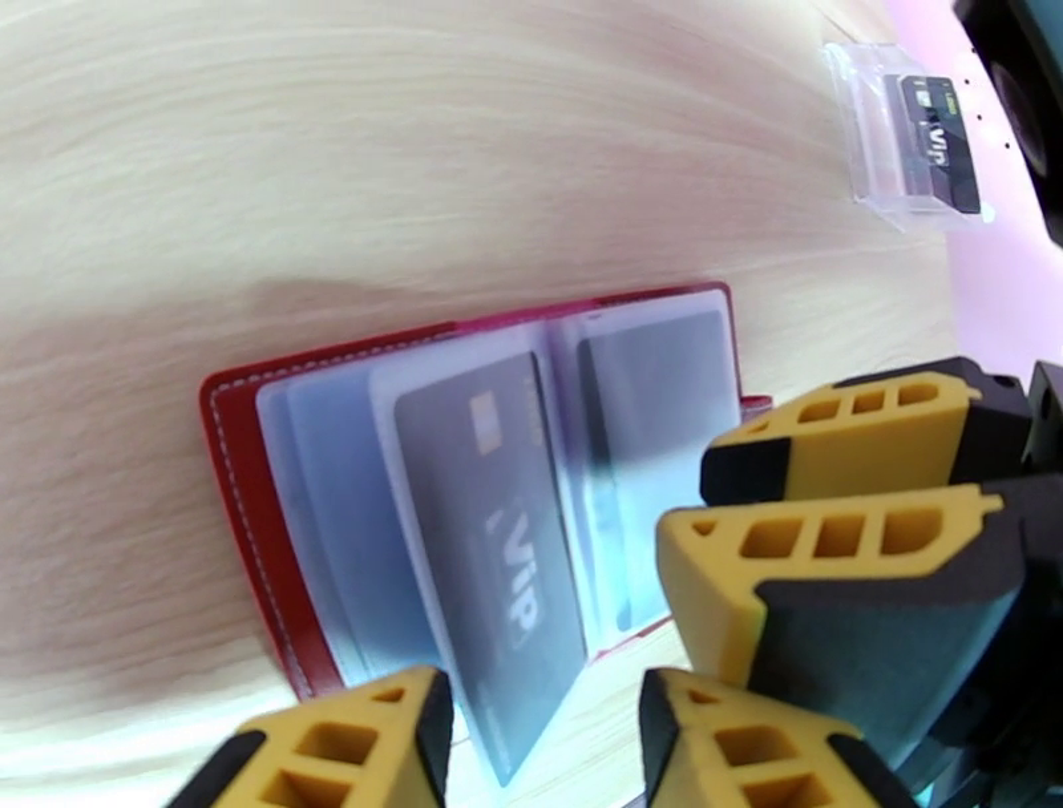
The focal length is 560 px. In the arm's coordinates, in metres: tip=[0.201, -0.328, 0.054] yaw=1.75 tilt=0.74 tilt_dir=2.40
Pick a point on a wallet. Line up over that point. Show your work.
Wallet: pixel (448, 492)
Spot straight below the gripper: (493, 653)
Gap right in the image ≈ -0.008 m
Gap up in the image ≈ 0.034 m
Image right, in the arm's axes = (cos(yaw), sin(yaw)) = (cos(1.75), sin(1.75)) = (-0.178, 0.984)
Image up, in the arm's axes = (-sin(yaw), cos(yaw)) = (-0.984, -0.178)
Move = gap right × image right + gap up × image up = -0.008 × (-0.178, 0.984) + 0.034 × (-0.984, -0.178) = (-0.032, -0.014) m
Goal = tip + move = (0.201, -0.328) + (-0.032, -0.014) = (0.169, -0.342) m
Length of the move = √((-0.032)² + (-0.014)²) = 0.035 m
Already lined up (within 0.02 m)? 0.035 ≥ 0.02, so no
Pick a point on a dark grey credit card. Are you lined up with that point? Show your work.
Dark grey credit card: pixel (473, 436)
Spot straight below the gripper: (493, 653)
Gap right in the image ≈ 0.000 m
Gap up in the image ≈ 0.043 m
Image right, in the arm's axes = (cos(yaw), sin(yaw)) = (cos(1.75), sin(1.75)) = (-0.178, 0.984)
Image up, in the arm's axes = (-sin(yaw), cos(yaw)) = (-0.984, -0.178)
Move = gap right × image right + gap up × image up = 0.000 × (-0.178, 0.984) + 0.043 × (-0.984, -0.178) = (-0.042, -0.008) m
Goal = tip + move = (0.201, -0.328) + (-0.042, -0.008) = (0.159, -0.336) m
Length of the move = √((-0.042)² + (-0.008)²) = 0.043 m
Lined up (within 0.02 m)? 0.043 ≥ 0.02, so no
